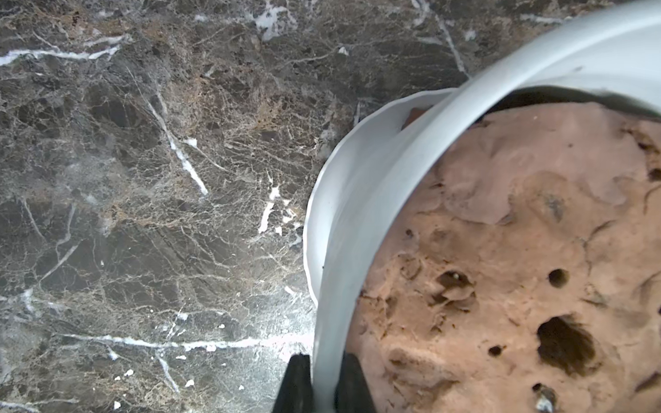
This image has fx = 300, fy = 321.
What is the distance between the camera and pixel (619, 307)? 11.2 centimeters.
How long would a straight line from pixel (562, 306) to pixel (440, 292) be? 4.4 centimeters.
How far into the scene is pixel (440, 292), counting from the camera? 11.5 centimeters.
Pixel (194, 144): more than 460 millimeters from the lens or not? No.
